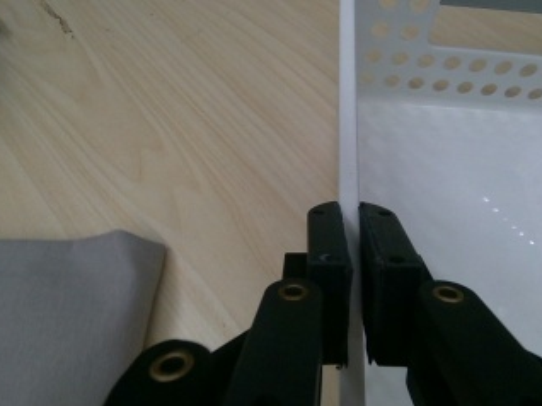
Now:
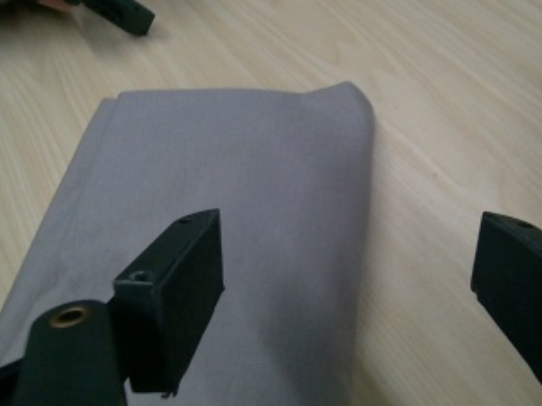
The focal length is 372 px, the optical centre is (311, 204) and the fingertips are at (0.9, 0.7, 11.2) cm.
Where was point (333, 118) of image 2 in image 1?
[97, 280]
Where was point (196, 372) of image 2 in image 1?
out of view
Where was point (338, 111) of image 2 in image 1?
[105, 270]
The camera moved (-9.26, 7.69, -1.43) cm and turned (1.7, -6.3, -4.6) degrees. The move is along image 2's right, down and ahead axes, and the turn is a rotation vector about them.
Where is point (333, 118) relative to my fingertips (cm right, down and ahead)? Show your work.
Match in image 1: (97, 280)
Lens distortion: small
Without the rotation = (97, 280) rotated by (-1.7, 6.3, 4.6) degrees = (142, 272)
Disparity in x = 142 - 333 = -191 px
Pixels from centre = 142 - 311 = -169 px
Depth = (focal length * move right - pixels from centre * move ahead) / disparity = (372 * (-9.26) - (-169) * (-1.43)) / (-191) = (-3444.72 - 241.67) / (-191) = -3686.39 / (-191) = 19.3 cm
Right of the camera = (x - centre x) * depth / focal length = (333 - 311) * 19.3 / 372 = 1.1 cm
Down from the camera = (y - centre y) * depth / focal length = (118 - 204) * 19.3 / 372 = -4.5 cm
Offset = (right, down, depth) - fingertips = (1.1, -4.5, 19.3) - (0.9, 0.7, 11.2) = (0.2, -5.2, 8.1) cm
Would the fingertips close on that exact spot? no
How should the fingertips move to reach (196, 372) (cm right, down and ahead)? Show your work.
Match in image 1: out of view, so can't triangulate
Depth by eye: about 14.6 cm
Right of the camera = (x - centre x) * depth / focal length = (196 - 311) * 14.6 / 372 = -4.5 cm
Down from the camera = (y - centre y) * depth / focal length = (372 - 204) * 14.6 / 372 = 6.6 cm
Offset = (right, down, depth) - fingertips = (-4.5, 6.6, 14.6) - (0.9, 0.7, 11.2) = (-5.4, 5.9, 3.4) cm
Would the fingertips close on that exact spot? no
